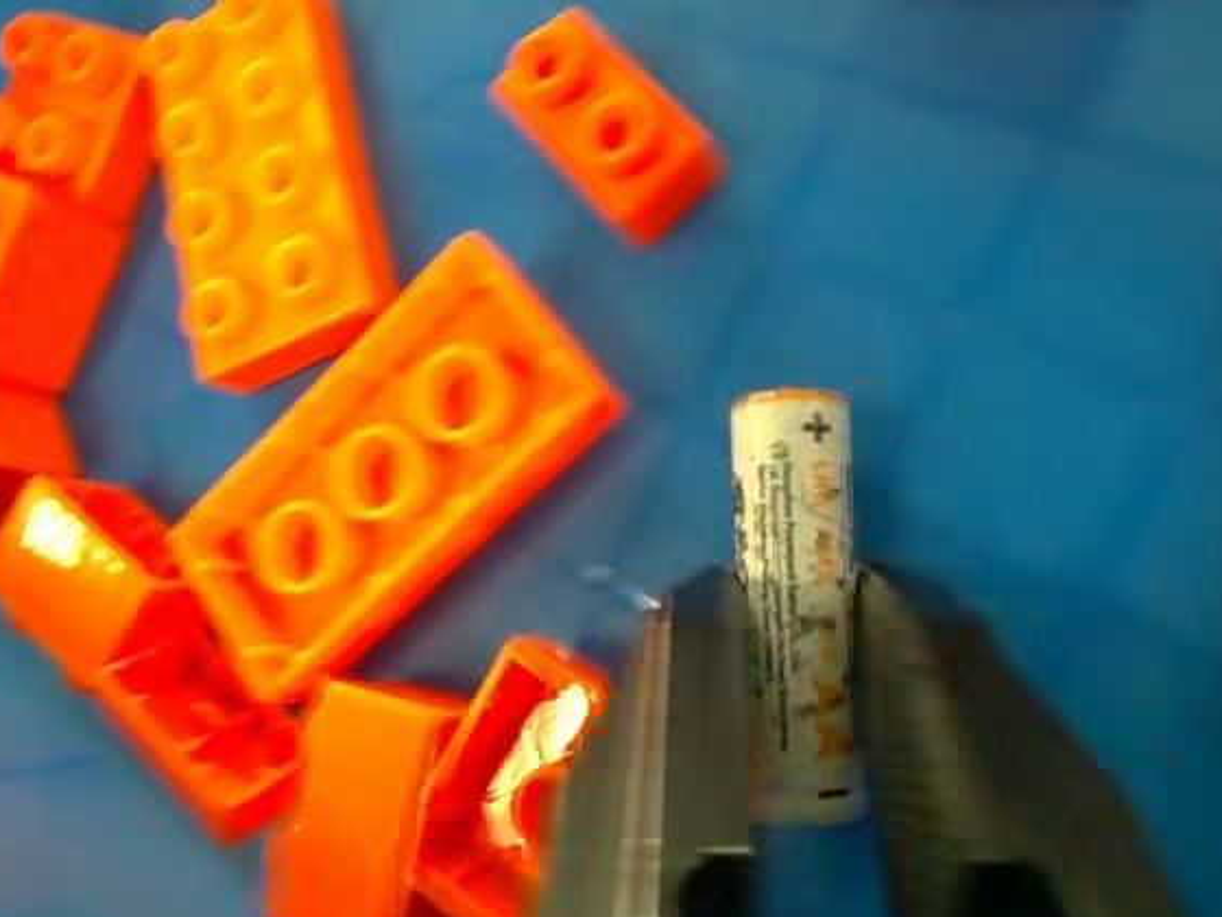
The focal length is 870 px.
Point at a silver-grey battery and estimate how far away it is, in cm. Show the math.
Location: (793, 573)
Edges: (788, 388), (806, 823)
Apparent size = sqrt((806 - 788)^2 + (823 - 388)^2) = 435 px
Physical size: about 4.8 cm
Depth = focal length * physical size / apparent size = 870 * 4.8 / 435 = 9.6 cm
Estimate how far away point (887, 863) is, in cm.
8.1
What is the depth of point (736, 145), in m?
0.12
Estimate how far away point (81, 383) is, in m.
0.15
